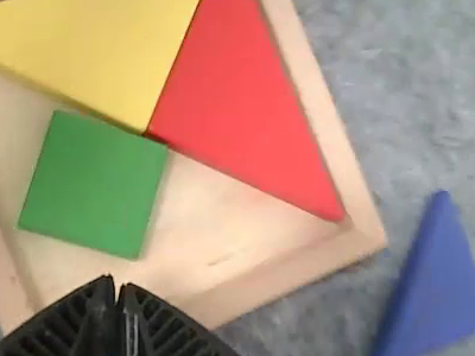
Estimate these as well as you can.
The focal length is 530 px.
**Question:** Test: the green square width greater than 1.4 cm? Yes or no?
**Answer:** Yes.

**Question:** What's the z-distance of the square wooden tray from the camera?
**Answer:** Around 17.0 cm.

